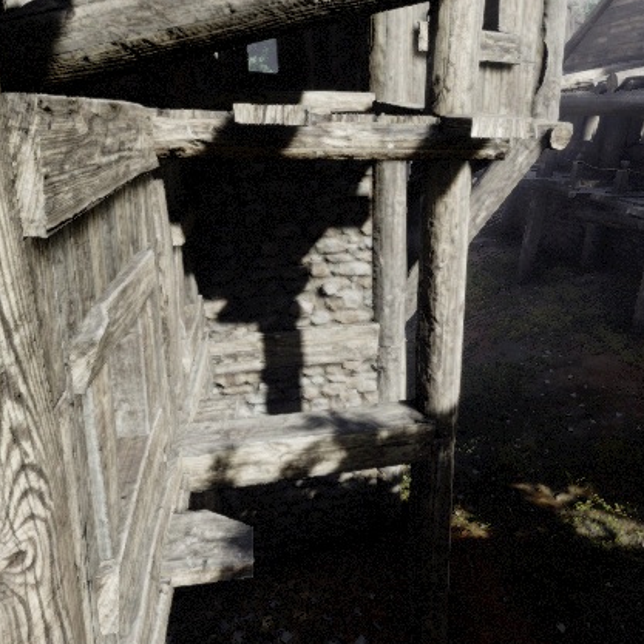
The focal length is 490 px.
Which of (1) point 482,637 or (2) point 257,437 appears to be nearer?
(2) point 257,437

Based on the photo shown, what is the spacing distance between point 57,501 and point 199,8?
9.47ft

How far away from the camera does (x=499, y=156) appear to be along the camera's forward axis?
382 cm

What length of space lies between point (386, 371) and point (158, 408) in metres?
3.88

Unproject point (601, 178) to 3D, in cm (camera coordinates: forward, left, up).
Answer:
(1330, -806, 415)

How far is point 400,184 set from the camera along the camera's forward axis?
5.99 metres

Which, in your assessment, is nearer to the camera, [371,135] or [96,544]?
[96,544]

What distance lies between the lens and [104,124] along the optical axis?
2.17 m

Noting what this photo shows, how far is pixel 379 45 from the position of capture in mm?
5307

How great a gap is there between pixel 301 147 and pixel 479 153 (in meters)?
1.43

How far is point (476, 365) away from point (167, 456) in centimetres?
833

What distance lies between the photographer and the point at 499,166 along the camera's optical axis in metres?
6.26

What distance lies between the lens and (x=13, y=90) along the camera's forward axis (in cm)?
318

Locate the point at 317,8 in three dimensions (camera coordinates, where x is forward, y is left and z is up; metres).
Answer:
(3.19, 0.03, 2.15)

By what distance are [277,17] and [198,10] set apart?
511mm

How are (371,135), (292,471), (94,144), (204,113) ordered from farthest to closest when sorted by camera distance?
(292,471)
(371,135)
(204,113)
(94,144)

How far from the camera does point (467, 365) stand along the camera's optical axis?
429 inches

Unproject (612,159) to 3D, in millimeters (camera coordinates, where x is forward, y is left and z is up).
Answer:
(13002, -8227, 4598)

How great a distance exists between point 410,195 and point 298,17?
551 centimetres

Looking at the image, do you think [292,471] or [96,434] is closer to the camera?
[96,434]

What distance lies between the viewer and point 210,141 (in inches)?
135

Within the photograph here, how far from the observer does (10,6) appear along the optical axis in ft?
22.1

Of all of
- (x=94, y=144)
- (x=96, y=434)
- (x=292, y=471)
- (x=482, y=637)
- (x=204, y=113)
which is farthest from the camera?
(x=482, y=637)
